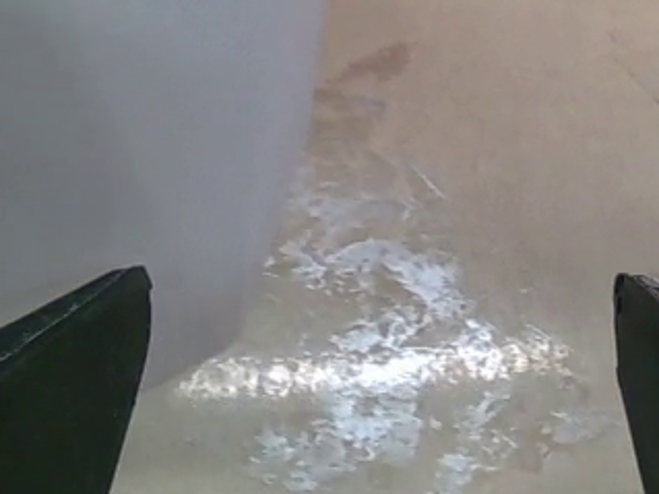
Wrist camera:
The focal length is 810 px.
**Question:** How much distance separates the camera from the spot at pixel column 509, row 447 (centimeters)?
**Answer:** Approximately 28.3 cm.

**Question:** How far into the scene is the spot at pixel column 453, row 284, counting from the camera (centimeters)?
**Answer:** That's 29.7 cm.

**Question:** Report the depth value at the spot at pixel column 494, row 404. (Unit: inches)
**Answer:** Close to 11.3 in.

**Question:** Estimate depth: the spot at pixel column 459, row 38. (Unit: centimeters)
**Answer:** 32.9 cm.

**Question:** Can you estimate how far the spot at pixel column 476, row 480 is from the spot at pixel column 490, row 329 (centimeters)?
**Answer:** I get 5.2 cm.

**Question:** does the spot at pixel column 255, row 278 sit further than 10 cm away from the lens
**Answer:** yes

